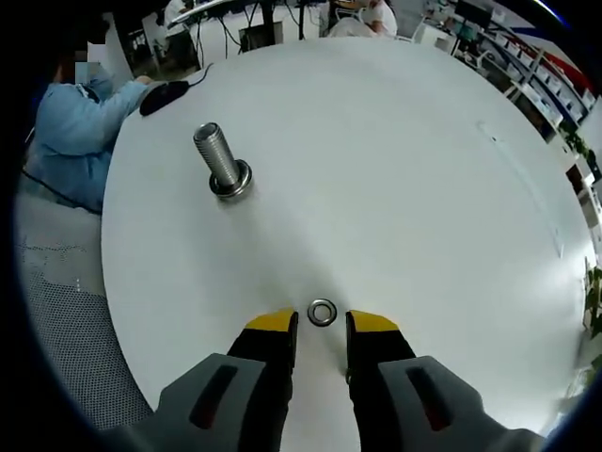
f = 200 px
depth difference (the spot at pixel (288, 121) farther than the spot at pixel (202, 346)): 8.6 cm
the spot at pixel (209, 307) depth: 11.9 cm
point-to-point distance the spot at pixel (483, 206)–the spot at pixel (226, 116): 31.7 cm
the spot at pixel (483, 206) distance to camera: 15.9 cm
